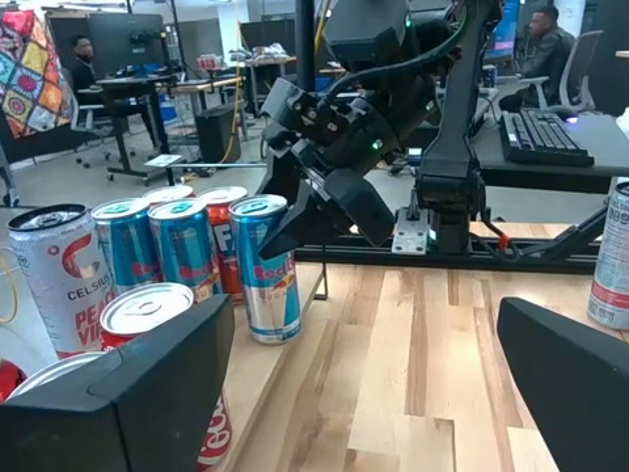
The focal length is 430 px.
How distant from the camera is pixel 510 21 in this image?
3.966ft

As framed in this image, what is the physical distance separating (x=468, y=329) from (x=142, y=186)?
12.441 ft

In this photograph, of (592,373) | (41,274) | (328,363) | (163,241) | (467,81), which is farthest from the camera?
(467,81)

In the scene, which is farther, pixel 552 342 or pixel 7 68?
pixel 7 68

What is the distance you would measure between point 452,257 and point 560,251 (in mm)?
142

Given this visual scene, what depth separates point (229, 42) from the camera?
517.8 cm

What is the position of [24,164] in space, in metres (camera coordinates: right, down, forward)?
(-3.345, -0.823, 4.971)

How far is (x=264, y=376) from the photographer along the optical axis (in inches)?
14.67

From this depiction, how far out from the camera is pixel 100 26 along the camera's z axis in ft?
11.710

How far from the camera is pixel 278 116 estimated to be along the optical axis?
0.334 m

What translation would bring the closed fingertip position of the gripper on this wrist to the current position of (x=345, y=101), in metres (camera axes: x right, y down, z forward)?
(0.012, -0.134, 0.250)

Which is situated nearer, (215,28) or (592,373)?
(592,373)

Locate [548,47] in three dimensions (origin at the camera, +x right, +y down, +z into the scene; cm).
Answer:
(188.0, -151.1, 332.8)

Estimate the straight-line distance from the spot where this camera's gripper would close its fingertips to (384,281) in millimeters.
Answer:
490

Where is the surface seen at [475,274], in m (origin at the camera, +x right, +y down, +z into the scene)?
(0.226, 0.055, 0.589)

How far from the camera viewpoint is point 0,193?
393.8 cm

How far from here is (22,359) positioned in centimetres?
186.2

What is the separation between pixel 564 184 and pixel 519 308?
86.1 cm

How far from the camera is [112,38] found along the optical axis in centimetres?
363.7

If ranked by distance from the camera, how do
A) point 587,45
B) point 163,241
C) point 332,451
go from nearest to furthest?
point 332,451, point 163,241, point 587,45

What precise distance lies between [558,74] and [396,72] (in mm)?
3832

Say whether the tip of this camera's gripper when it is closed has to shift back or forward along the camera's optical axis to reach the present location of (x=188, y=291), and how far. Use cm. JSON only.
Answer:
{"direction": "forward", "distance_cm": 16.4}

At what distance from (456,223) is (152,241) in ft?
1.335

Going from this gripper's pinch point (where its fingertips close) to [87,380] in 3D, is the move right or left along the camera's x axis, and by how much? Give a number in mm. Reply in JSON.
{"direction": "left", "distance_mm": 48}

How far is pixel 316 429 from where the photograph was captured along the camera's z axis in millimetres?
371

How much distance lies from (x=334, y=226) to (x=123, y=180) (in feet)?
13.749

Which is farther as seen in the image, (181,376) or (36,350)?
(36,350)
